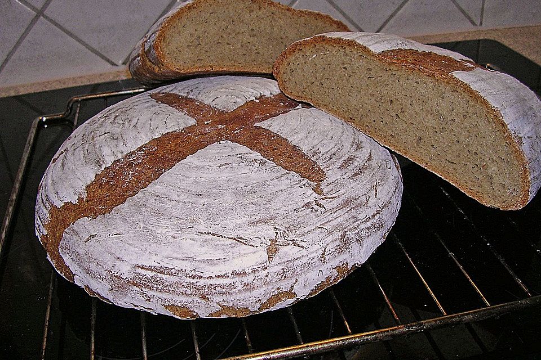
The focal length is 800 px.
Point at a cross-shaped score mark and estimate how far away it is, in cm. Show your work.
Pixel: (178, 151)
Edge pixels: (43, 225), (298, 103)
Size in pixels = √((298 − 43)² + (225 − 103)²) = 283 px
Actual size ≈ 21.0 cm
Depth = focal length × actual size / size in pixels = 800 × 21.0 / 283 = 59.4 cm
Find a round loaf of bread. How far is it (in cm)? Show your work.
Pixel: (216, 200)
Edge pixels: (38, 208), (402, 189)
Size in pixels = √((402 − 38)² + (208 − 189)²) = 364 px
Actual size ≈ 25.9 cm
Depth = focal length × actual size / size in pixels = 800 × 25.9 / 364 = 56.9 cm
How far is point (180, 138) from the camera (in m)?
0.60
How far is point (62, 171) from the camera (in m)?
0.60
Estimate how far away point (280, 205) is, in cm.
55.3
